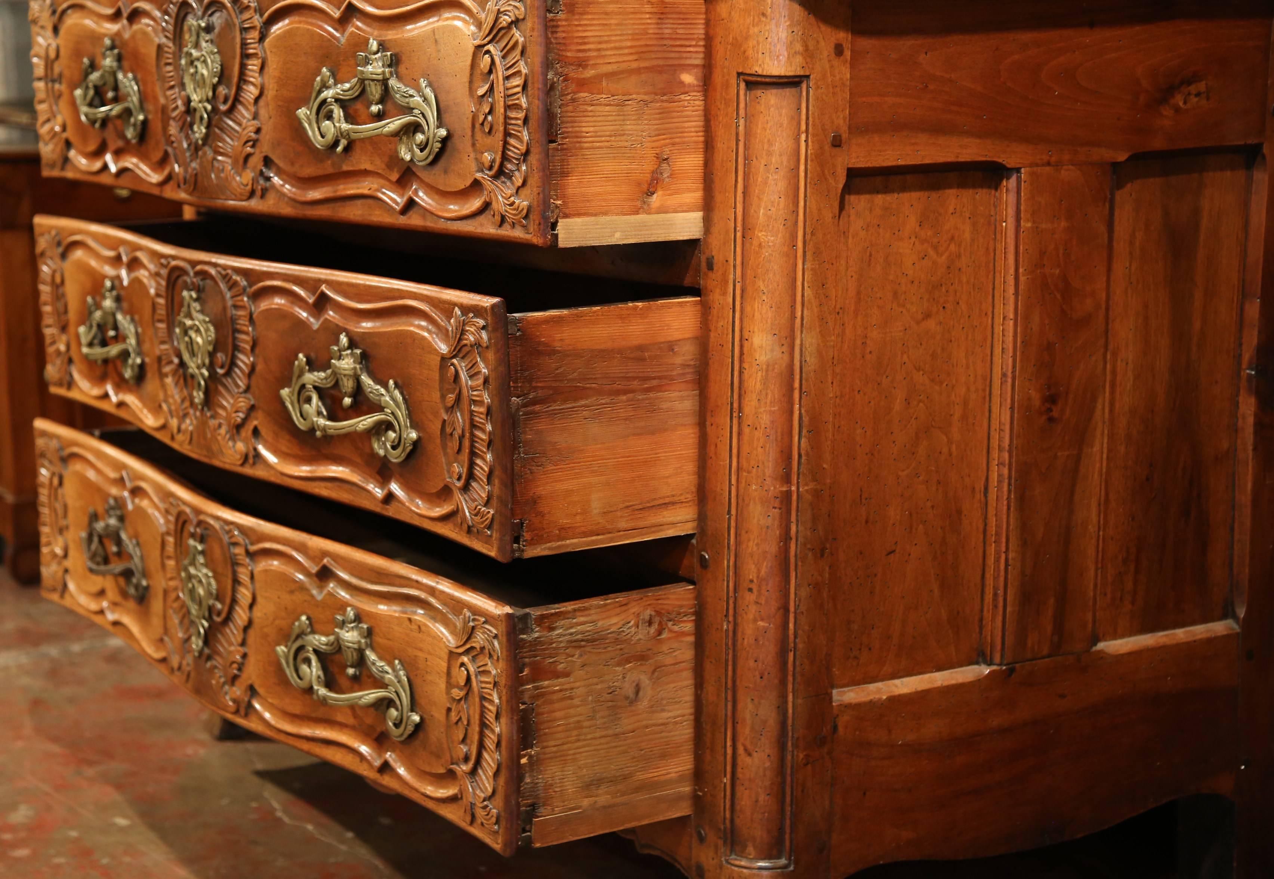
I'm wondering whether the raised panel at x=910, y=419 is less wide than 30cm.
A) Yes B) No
A
